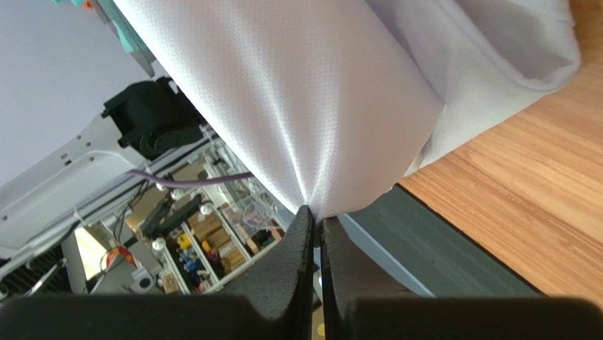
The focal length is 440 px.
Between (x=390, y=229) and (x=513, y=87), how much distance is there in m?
0.251

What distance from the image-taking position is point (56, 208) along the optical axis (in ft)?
1.729

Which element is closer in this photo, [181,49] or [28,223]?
[181,49]

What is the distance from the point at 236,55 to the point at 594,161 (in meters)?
0.132

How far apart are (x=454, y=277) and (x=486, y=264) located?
0.182 feet

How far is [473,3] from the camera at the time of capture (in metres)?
0.140

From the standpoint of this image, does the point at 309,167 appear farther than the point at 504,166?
No

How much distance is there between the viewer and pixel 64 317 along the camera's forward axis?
3.4 centimetres

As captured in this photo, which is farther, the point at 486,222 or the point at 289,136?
the point at 486,222

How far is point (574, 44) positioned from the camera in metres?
0.126

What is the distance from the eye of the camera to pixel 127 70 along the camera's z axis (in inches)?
31.75

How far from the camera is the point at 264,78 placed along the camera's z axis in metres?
0.141

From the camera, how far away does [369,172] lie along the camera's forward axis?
5.51 inches

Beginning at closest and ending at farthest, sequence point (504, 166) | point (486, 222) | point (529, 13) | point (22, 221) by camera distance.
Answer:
point (529, 13), point (504, 166), point (486, 222), point (22, 221)

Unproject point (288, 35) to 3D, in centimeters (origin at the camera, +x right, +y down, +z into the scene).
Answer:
(-0.4, -4.4, 14.1)

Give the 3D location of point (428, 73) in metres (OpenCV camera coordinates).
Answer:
(0.047, -0.036, 0.159)

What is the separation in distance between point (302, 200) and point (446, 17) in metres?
0.078

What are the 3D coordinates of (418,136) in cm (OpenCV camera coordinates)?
(4.0, -1.2, 14.7)

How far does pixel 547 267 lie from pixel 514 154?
7.0cm

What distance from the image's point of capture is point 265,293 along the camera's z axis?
0.248 feet

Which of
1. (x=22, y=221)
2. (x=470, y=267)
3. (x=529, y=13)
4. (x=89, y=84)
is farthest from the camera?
(x=89, y=84)

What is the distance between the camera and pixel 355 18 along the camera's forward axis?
0.144m

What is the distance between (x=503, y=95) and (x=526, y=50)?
1.6 cm
